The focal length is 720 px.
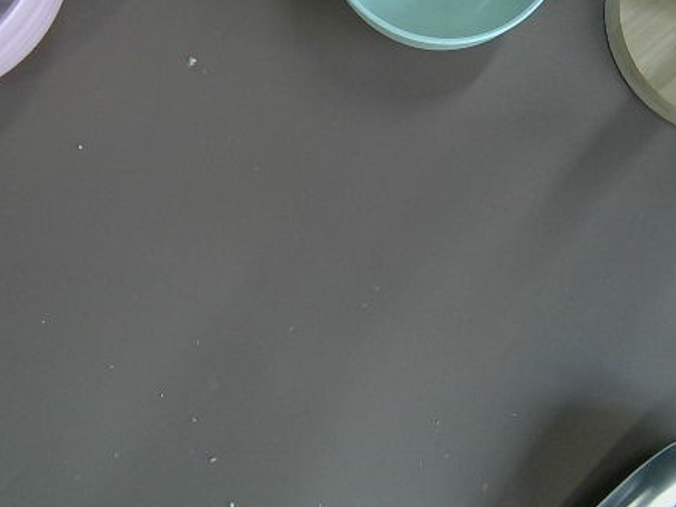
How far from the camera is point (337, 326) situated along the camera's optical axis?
41.4cm

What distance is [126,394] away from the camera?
0.413 metres

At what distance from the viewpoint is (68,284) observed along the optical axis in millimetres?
418

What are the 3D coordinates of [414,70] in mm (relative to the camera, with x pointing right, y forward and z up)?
(46, 424, 110)

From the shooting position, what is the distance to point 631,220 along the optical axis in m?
0.415

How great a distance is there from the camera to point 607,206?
41.6 cm

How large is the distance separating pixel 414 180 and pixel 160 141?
0.151 metres

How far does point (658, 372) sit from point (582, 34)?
20.6 centimetres

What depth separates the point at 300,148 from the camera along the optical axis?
421 millimetres

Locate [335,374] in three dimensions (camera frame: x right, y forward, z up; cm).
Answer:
(-0.1, 41.2, -6.8)

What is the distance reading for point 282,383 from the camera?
1.351 feet

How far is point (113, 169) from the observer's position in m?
0.423

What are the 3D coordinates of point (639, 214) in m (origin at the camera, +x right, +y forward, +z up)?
(0.179, 0.415, 0.023)

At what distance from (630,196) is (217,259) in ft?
0.805

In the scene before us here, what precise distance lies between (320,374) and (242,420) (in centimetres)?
5.0

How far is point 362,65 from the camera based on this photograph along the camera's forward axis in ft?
1.393

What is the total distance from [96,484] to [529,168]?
11.93 inches

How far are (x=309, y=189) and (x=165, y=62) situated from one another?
11.5 cm
